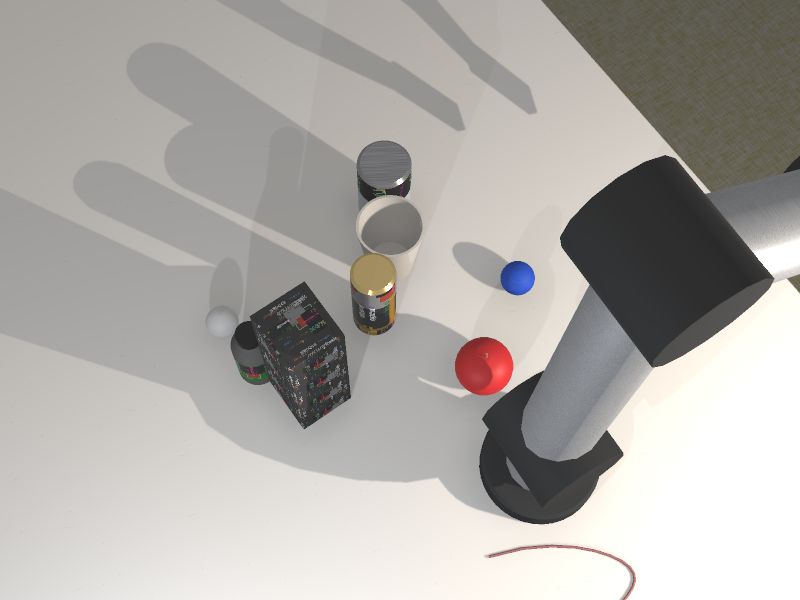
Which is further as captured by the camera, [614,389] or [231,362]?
[231,362]

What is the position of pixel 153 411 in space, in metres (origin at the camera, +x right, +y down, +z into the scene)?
(-0.295, 0.134, 1.319)

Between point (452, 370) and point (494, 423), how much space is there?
0.19m

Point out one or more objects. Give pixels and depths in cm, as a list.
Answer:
- ball (517, 278): 134.6 cm
- box (303, 354): 112.1 cm

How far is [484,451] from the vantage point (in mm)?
1269

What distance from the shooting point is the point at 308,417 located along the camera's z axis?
1.28 meters

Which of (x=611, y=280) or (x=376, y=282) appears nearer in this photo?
(x=611, y=280)

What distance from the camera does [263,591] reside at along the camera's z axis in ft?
4.07

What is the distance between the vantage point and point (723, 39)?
2.40m

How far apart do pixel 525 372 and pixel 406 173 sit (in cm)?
28.2

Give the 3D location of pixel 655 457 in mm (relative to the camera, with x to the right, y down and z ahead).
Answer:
(302, 186, 1303)

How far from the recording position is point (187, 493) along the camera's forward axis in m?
1.28

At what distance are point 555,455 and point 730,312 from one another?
363mm

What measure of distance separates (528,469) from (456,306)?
0.962ft

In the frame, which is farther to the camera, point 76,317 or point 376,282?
point 76,317

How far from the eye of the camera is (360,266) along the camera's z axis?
4.095 ft

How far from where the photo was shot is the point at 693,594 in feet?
4.08

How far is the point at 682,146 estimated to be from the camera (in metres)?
2.29
